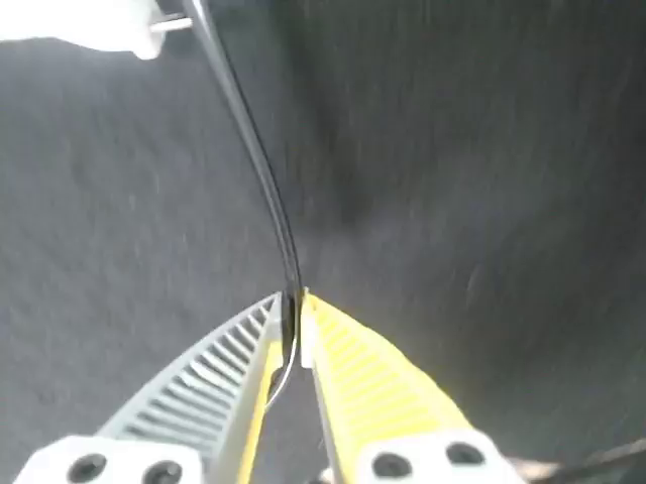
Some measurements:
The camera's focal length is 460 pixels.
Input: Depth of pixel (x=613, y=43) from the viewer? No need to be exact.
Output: 4 inches
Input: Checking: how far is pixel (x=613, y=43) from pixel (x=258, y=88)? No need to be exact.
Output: 4 inches
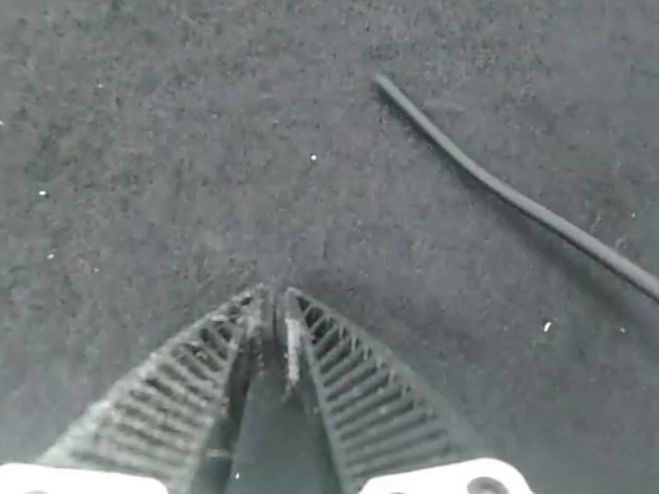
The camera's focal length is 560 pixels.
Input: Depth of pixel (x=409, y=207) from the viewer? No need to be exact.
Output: 6 inches
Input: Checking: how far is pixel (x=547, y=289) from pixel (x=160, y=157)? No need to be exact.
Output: 4 inches
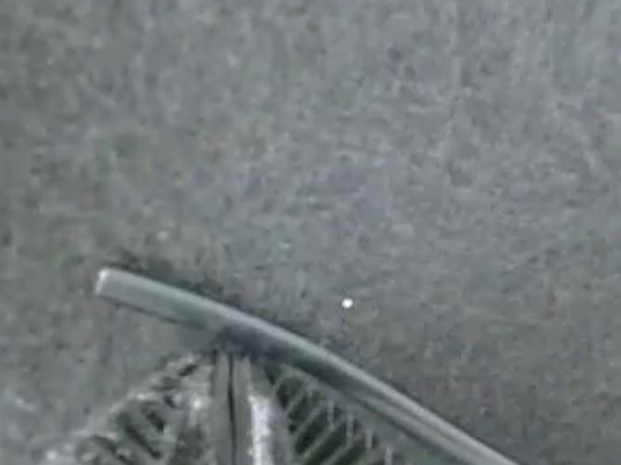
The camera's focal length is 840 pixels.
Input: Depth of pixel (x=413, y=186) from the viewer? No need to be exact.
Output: 4 inches
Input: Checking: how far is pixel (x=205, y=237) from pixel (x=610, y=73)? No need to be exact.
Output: 2 inches
